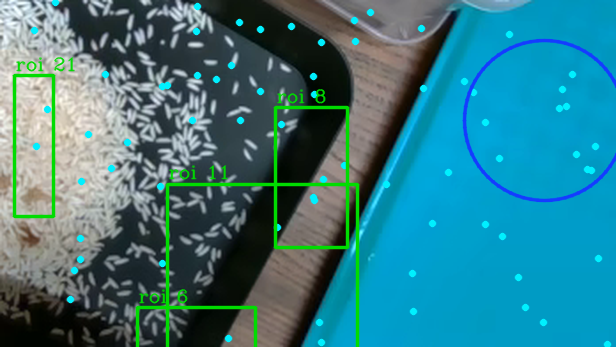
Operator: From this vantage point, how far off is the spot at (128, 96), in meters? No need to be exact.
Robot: 0.26
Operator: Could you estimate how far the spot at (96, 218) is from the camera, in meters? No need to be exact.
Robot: 0.26
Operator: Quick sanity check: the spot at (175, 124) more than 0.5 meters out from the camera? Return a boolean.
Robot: False
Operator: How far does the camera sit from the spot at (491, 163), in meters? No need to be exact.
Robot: 0.29
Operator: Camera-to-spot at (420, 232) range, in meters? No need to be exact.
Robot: 0.29
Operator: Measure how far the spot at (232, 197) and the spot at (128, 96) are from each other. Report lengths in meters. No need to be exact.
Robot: 0.07
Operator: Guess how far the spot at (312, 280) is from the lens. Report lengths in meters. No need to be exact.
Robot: 0.28
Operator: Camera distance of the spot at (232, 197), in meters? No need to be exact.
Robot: 0.27
